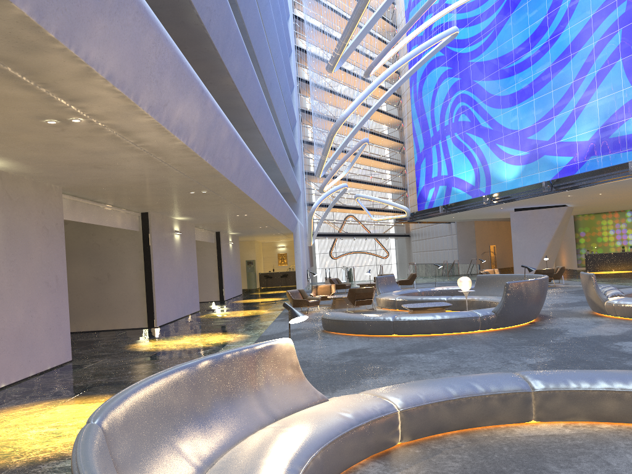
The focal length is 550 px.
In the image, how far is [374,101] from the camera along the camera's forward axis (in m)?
55.7

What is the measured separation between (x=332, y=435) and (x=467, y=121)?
33440 millimetres

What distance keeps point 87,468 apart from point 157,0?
33.7 ft

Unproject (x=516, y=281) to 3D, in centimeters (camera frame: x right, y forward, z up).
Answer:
(413, 1127, -54)

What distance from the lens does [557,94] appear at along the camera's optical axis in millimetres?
26848

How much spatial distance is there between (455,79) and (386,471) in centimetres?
3509

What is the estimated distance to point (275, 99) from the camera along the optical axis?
23779 millimetres

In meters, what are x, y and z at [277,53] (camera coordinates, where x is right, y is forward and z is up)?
(-1.82, 25.75, 9.52)

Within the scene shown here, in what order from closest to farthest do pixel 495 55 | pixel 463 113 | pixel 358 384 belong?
pixel 358 384, pixel 495 55, pixel 463 113

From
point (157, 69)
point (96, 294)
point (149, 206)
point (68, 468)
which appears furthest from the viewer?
point (96, 294)

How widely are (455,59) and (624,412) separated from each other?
34301mm

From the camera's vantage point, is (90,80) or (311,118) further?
(311,118)

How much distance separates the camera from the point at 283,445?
3.72 metres

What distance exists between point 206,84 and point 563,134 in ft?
62.3

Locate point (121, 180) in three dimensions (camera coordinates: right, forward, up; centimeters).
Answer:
(-375, 1055, 145)

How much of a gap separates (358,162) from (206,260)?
3183 cm

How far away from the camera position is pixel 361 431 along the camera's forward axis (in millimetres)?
4324

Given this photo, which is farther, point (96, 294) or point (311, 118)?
point (311, 118)

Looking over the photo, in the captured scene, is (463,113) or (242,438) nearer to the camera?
(242,438)

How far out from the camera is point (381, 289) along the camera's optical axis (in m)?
19.1

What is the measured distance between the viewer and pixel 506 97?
30.7 m

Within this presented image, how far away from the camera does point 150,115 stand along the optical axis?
633cm

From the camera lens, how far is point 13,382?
8801mm
